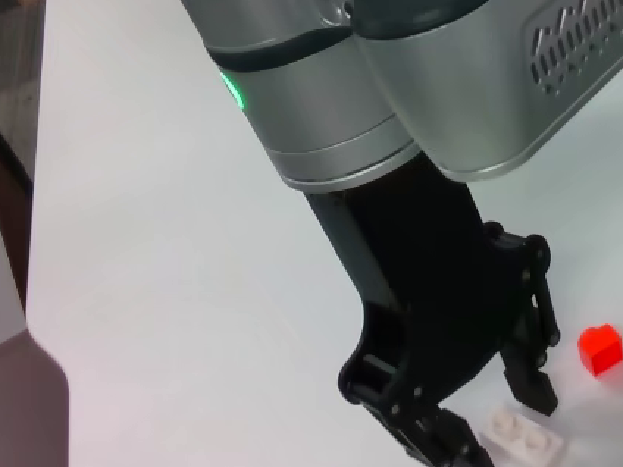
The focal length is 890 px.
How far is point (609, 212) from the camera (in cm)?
43.1
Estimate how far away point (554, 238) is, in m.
0.427
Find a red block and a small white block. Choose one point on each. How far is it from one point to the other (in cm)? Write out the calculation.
Red block: pixel (601, 344), depth ≈ 36.3 cm
Small white block: pixel (532, 447), depth ≈ 35.5 cm
Gap across the image ≈ 4.8 cm
Depth gap = 36.3 - 35.5 = 0.8 cm
Straight-line distance = √(gap across the image² + depth gap²) = √(4.8² + 0.8²) = 4.9 cm
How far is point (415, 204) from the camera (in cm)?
26.4
